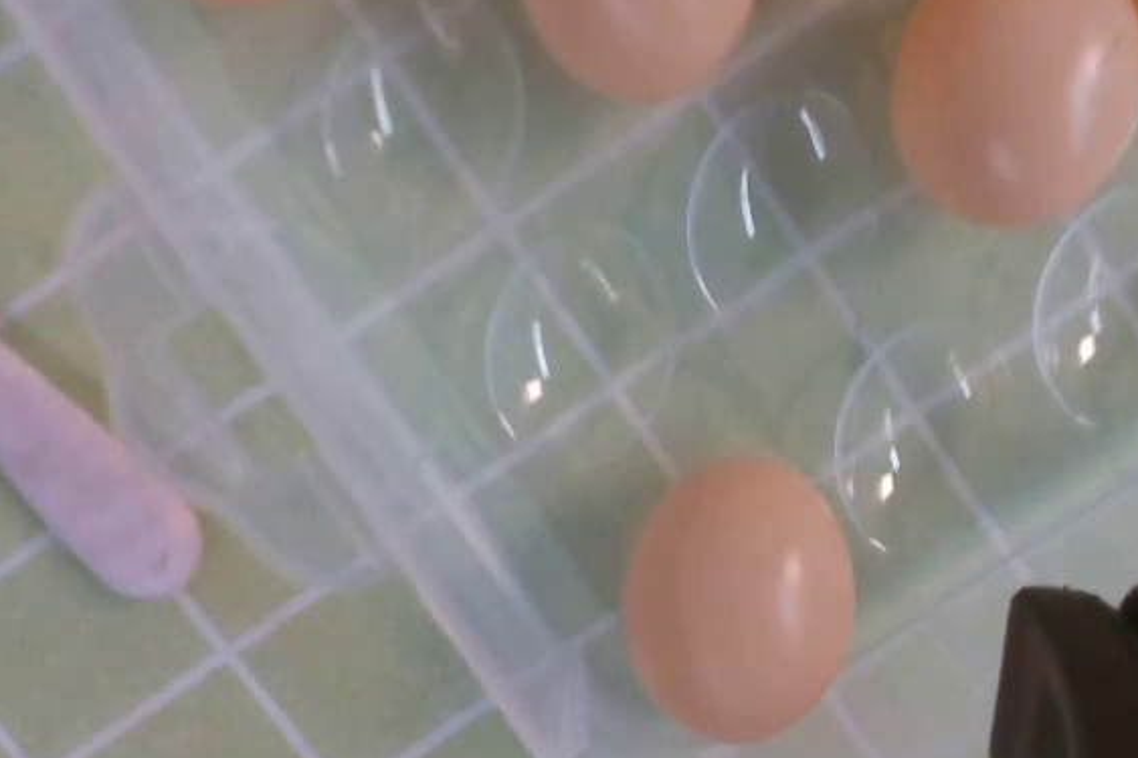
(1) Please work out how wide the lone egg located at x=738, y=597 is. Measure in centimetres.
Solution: approximately 4.3 centimetres
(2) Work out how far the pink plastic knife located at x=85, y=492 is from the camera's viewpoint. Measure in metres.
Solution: approximately 0.243 metres
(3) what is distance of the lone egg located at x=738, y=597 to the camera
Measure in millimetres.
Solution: approximately 215 millimetres
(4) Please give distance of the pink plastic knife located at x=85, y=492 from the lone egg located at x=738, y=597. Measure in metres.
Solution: approximately 0.130 metres
